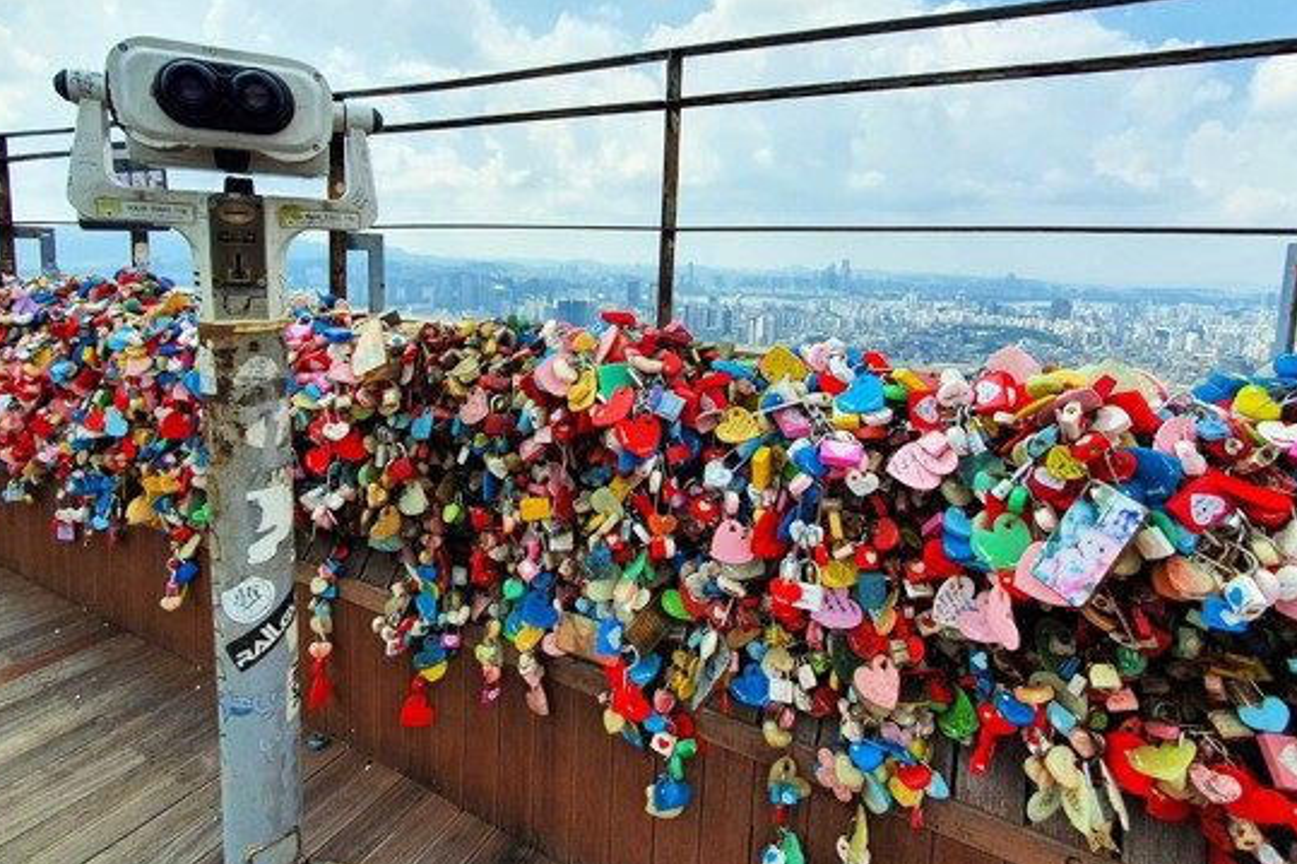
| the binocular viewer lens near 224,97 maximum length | 0.2 m |
